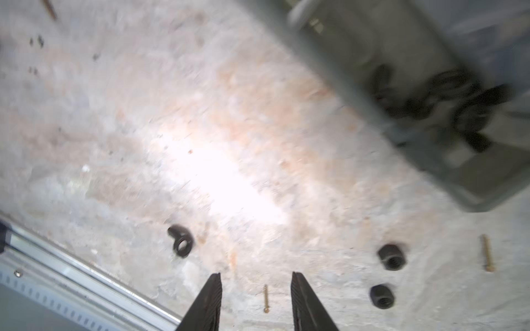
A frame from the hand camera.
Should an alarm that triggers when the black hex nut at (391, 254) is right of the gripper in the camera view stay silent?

no

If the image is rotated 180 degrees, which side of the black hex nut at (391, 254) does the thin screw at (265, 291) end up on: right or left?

right

